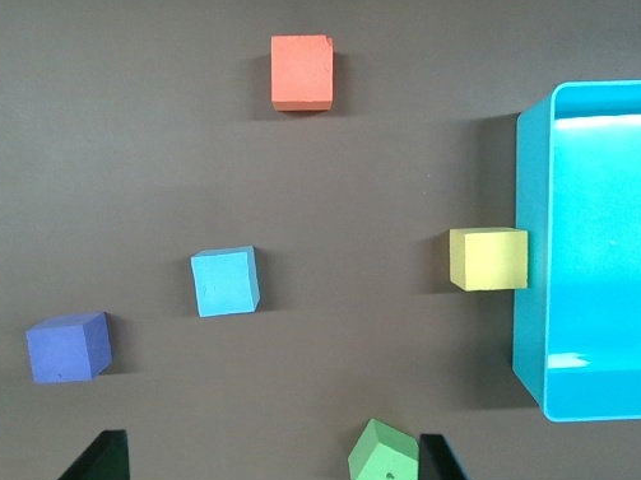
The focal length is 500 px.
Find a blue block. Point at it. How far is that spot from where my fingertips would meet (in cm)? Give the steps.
Where the fingertips would meet: at (277, 444), depth ≈ 16.4 cm
Blue block: at (70, 352), depth ≈ 51.3 cm
Ahead = object depth - fingertip depth = 51.3 - 16.4 = 34.9 cm
Right of the fingertips ≈ -24.0 cm
Down from the fingertips ≈ 3.1 cm
Total distance = √(ahead² + right² + down²) = √(34.9² + (-24.0)² + 3.1²) = 42.5 cm
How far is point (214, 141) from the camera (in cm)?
53.9
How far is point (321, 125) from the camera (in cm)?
53.6
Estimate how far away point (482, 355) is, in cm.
57.4
